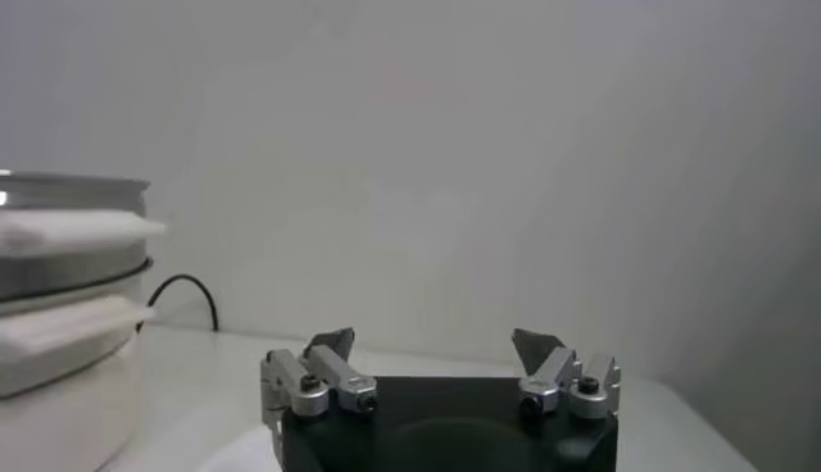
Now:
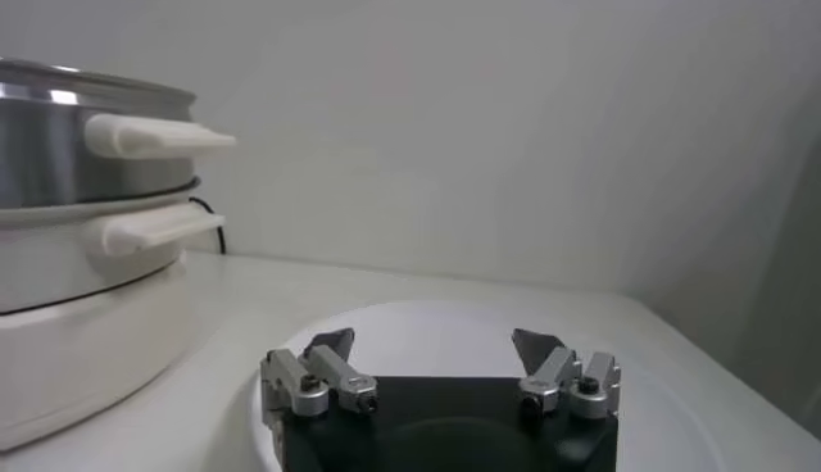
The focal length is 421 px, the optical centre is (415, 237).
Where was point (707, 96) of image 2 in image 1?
[730, 156]
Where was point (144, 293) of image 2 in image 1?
[51, 397]
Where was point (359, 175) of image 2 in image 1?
[351, 248]
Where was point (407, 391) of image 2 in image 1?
on the gripper
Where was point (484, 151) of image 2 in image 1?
[481, 222]
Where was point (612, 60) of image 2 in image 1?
[616, 122]
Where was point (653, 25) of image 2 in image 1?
[659, 84]
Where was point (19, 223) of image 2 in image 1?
out of view
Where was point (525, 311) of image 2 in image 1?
hidden
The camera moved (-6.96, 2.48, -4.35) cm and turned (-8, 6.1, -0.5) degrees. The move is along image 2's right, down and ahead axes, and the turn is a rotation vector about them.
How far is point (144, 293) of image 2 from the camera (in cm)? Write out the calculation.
Match in image 1: (51, 397)
Lens distortion: small
Without the rotation = (51, 397) rotated by (8, -6.1, 0.5) degrees = (-18, 342)
Disparity in x = -18 − 144 = -162 px
Pixels from centre = -18 − 415 = -433 px
Depth = (focal length × move right − pixels from centre × move ahead) ÷ disparity = (421 × (-6.96) − (-433) × (-4.35)) ÷ (-162) = (-2930.16 − 1883.55) ÷ (-162) = -4813.71 ÷ (-162) = 29.7 cm
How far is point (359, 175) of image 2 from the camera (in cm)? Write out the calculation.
Match in image 1: (351, 248)
Lens distortion: small
Without the rotation = (351, 248) rotated by (8, -6.1, 0.5) degrees = (304, 188)
Disparity in x = 304 − 359 = -55 px
Pixels from centre = 304 − 415 = -111 px
Depth = (focal length × move right − pixels from centre × move ahead) ÷ disparity = (421 × (-6.96) − (-111) × (-4.35)) ÷ (-55) = (-2930.16 − 482.85) ÷ (-55) = -3413.01 ÷ (-55) = 62.1 cm
